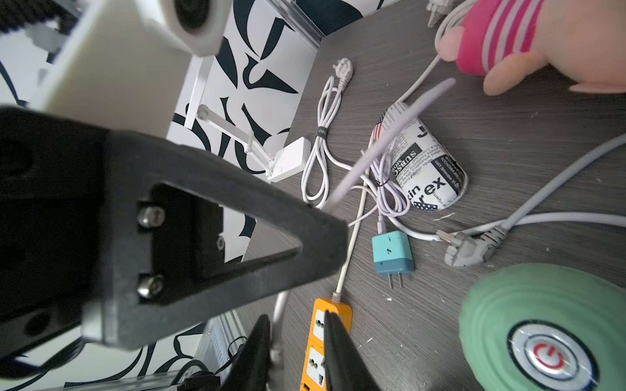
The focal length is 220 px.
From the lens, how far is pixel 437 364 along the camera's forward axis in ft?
0.733

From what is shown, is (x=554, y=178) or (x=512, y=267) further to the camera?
(x=554, y=178)

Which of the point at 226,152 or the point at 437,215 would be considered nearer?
the point at 437,215

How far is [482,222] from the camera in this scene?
0.735ft

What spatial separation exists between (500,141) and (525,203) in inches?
2.65

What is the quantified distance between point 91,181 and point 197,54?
6.6 cm

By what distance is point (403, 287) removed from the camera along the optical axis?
26.7cm

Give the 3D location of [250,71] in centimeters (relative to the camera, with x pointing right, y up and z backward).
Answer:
(-12.8, 29.5, -55.3)

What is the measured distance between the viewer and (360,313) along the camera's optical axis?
302 millimetres

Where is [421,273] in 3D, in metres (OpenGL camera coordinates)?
(0.141, -0.083, -0.256)

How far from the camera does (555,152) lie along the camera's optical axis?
19.6cm

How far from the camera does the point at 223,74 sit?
52.3 centimetres

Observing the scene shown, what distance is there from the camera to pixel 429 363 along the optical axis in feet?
0.752

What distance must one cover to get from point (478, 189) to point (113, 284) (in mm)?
300

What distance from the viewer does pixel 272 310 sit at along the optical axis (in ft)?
1.465

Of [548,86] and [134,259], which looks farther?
[548,86]

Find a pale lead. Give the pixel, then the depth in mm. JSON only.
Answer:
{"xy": [278, 325], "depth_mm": 85}

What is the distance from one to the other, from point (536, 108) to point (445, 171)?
0.100 meters
